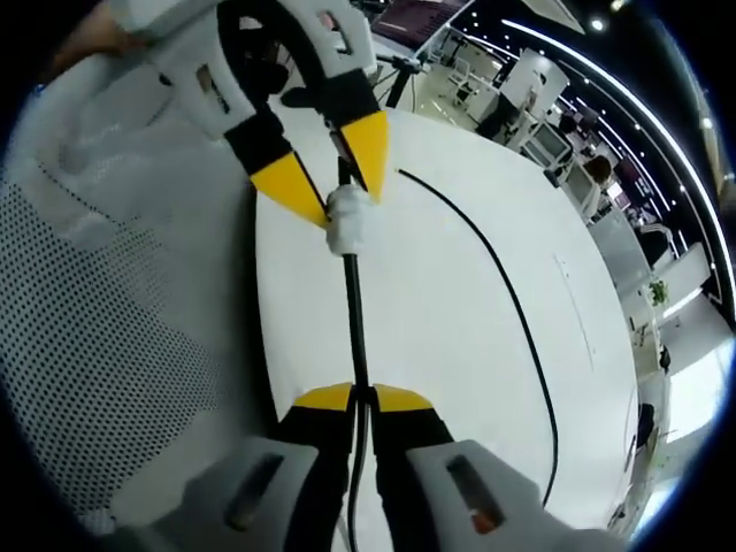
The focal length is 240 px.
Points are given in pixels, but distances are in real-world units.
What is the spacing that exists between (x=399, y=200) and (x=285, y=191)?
250 mm

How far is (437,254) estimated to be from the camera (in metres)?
0.294

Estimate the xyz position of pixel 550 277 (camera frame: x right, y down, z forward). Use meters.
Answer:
(0.355, -0.003, 0.380)

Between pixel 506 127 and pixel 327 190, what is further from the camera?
pixel 506 127

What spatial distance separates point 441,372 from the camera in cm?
22.3

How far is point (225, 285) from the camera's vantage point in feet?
0.639

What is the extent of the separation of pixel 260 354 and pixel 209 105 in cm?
18.8

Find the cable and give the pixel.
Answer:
[355, 312]

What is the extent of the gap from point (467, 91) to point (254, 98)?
4341 millimetres

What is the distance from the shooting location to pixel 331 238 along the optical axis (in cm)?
10.2

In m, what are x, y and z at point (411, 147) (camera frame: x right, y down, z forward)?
(0.080, -0.249, 0.407)

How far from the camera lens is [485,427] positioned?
0.682 ft

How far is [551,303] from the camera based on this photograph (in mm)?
345

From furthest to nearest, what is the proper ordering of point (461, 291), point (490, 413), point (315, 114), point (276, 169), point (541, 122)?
point (541, 122) > point (315, 114) > point (461, 291) > point (490, 413) > point (276, 169)

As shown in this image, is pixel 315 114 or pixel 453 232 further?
pixel 315 114

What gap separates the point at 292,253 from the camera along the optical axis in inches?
9.08

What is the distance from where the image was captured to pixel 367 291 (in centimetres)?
23.9

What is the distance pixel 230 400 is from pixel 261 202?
0.205 meters

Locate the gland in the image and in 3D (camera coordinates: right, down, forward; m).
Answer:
[347,219], at (-0.009, -0.025, 0.098)
